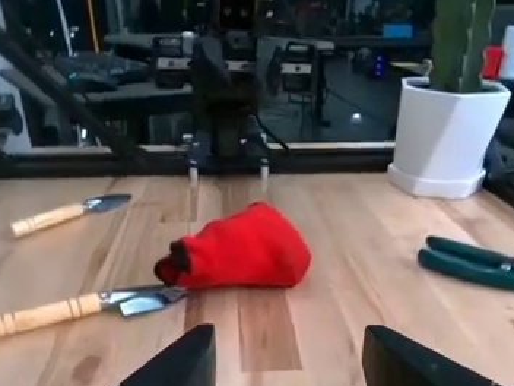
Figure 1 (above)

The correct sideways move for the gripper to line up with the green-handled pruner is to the right.
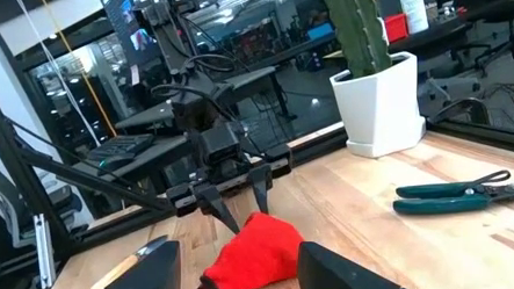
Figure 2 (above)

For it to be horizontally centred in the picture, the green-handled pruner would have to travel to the left.
